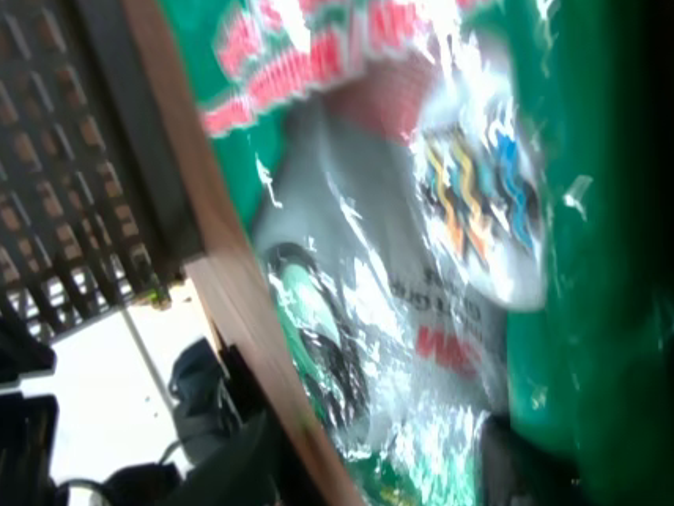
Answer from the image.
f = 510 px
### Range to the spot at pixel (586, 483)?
0.07m.

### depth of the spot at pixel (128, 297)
0.45m.

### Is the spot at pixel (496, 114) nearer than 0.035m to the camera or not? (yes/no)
No.

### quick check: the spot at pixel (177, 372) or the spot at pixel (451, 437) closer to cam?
The spot at pixel (451, 437).

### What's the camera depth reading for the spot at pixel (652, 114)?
0.05m.

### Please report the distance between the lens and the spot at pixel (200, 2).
0.12m.

